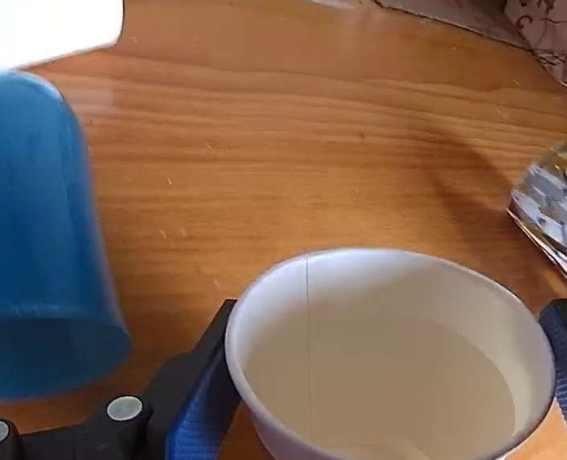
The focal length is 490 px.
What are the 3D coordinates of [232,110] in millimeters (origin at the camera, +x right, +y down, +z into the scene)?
(-28, -62, 253)

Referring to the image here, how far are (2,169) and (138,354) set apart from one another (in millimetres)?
78

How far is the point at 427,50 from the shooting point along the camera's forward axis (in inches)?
14.17

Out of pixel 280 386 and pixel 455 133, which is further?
pixel 455 133

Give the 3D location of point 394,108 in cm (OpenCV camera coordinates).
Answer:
(6.8, -7.6, 29.6)

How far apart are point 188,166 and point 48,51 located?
96 mm

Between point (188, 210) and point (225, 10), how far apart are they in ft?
0.556

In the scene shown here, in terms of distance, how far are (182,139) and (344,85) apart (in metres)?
0.117

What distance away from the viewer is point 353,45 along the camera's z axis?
32.9cm

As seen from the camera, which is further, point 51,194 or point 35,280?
point 51,194

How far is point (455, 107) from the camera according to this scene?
1.046 ft

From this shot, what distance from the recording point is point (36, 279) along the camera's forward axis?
114 mm

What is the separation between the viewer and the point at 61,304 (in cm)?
11.4

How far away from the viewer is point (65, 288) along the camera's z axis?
118 millimetres

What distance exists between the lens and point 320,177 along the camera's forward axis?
242mm

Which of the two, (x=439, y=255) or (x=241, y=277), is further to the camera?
(x=439, y=255)

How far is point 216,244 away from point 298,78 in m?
0.132

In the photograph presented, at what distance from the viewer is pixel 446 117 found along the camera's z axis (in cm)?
30.8

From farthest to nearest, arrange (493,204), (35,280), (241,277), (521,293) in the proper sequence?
(493,204)
(521,293)
(241,277)
(35,280)

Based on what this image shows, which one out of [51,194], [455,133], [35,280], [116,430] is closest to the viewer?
[116,430]

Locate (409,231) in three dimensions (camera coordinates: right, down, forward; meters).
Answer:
(0.062, 0.001, 0.236)

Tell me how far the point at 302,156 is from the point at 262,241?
5.9cm

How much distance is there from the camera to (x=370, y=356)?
97 millimetres
